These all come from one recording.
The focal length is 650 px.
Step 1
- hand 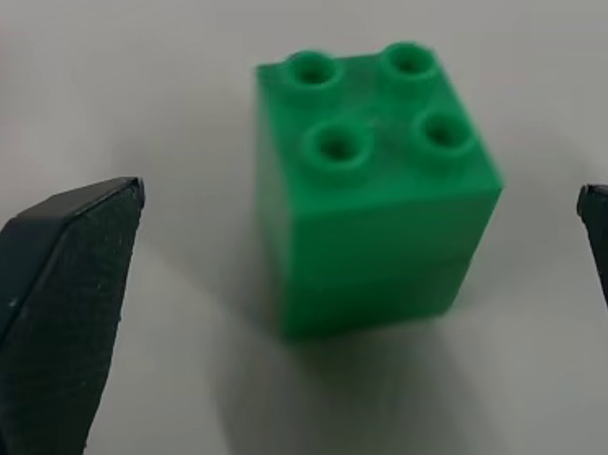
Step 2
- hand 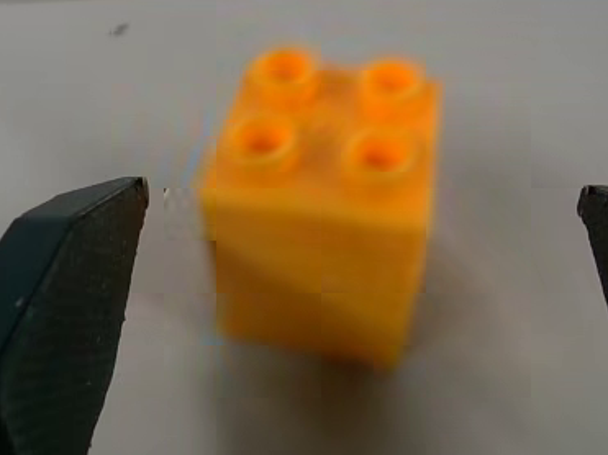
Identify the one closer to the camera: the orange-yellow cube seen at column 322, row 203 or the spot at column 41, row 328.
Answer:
The closer one is the spot at column 41, row 328.
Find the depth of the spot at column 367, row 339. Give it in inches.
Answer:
Roughly 4.3in from the viewpoint.
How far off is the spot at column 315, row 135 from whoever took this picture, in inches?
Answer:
Depth: 3.9in.
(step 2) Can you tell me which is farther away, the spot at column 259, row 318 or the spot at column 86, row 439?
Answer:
The spot at column 259, row 318 is further away.
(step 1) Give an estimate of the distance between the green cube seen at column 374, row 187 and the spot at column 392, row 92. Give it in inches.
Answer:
approx 0.8in
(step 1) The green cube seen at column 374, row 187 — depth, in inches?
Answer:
About 3.7in from the camera.
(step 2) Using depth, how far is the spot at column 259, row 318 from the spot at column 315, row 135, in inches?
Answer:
About 1.3in, straight-line.
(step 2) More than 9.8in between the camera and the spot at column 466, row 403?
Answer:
No.
